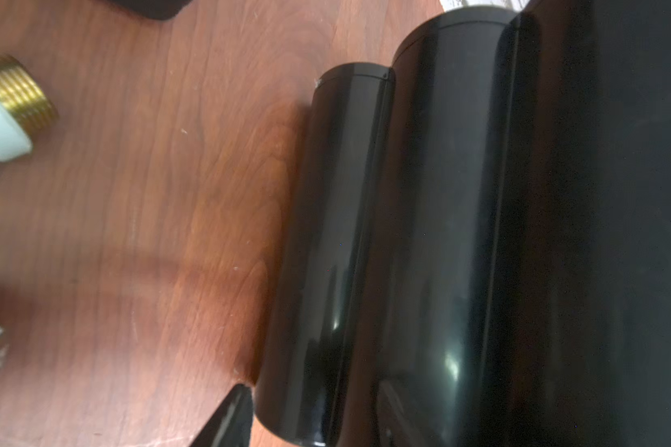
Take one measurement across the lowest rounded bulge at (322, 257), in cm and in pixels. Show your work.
Real size ≈ 17.5 cm
Edge pixels: (292, 444), (354, 62)
Size in the image = √((354 - 292)² + (444 - 62)²) = 387 px
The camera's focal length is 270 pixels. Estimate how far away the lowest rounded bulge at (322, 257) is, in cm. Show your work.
Depth = focal length × real size / size in the image = 270 × 17.5 / 387 = 12.2 cm
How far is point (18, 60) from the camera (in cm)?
9.5
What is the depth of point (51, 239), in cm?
10.3
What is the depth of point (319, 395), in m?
0.118
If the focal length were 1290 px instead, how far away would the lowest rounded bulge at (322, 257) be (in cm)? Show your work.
Depth = focal length × real size / size in the image = 1290 × 17.5 / 387 = 58.3 cm
